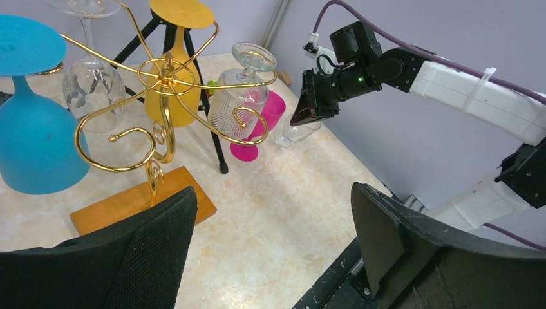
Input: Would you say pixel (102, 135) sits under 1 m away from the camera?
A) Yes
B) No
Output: A
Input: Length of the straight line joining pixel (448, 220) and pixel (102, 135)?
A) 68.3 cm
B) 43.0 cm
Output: A
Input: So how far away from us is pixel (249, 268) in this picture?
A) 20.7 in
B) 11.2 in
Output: A
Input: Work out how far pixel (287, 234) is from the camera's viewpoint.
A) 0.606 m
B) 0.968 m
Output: A
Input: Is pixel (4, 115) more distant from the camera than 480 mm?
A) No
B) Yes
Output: A
